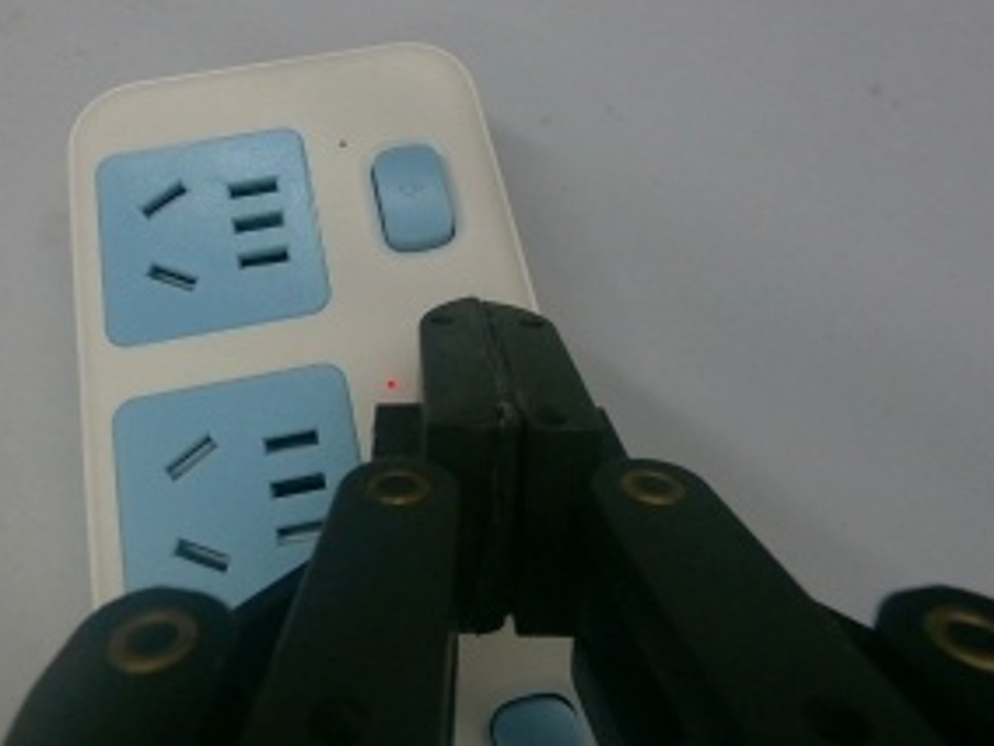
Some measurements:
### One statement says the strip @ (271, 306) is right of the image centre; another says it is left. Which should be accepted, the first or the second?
the second

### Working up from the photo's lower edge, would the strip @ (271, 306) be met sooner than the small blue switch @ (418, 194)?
yes

